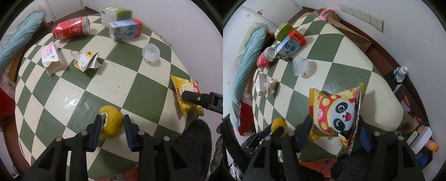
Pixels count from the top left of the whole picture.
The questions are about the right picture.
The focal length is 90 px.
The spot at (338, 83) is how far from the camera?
Roughly 145 millimetres.
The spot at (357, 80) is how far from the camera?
Roughly 134 millimetres.
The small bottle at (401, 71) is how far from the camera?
Roughly 342 millimetres.
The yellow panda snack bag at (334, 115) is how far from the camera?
Roughly 91 millimetres.
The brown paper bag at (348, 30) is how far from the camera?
Roughly 384 millimetres.
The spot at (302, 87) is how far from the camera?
Roughly 175 millimetres.
